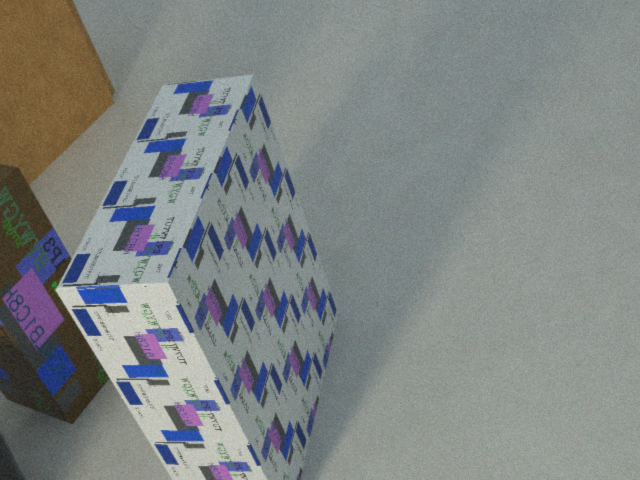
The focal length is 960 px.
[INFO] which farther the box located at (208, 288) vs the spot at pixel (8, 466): the spot at pixel (8, 466)
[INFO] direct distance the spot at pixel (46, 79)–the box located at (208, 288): 53.2 cm
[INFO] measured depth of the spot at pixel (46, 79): 94.5 cm
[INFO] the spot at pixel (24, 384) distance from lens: 68.6 cm
